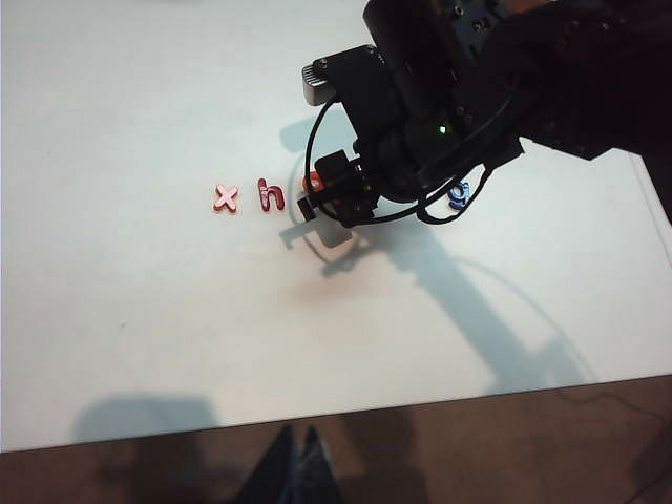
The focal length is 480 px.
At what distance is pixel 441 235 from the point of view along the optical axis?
0.48 metres

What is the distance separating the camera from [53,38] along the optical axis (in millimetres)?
453

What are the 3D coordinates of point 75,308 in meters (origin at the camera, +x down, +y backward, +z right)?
(0.042, -0.371, -0.209)

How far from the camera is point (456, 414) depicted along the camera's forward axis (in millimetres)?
1117

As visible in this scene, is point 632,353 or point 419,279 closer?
point 419,279

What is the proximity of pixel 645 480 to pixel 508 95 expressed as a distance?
4.245 feet

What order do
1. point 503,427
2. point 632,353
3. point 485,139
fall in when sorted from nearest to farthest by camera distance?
point 485,139, point 632,353, point 503,427

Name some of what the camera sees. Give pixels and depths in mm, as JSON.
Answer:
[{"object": "orange cross-shaped letter", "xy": [226, 196], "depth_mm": 431}]

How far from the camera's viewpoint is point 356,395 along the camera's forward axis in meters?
0.40

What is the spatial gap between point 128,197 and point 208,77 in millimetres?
154

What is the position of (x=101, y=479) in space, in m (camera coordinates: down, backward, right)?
(0.425, -0.900, -0.458)

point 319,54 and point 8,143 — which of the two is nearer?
point 8,143

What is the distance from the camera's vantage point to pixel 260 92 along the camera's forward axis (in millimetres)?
490

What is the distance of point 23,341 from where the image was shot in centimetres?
35.4

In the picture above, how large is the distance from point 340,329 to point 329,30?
1.131ft

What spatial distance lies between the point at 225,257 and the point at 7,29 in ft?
0.99

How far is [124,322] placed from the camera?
14.82 inches

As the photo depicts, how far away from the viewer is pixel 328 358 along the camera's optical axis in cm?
40.6
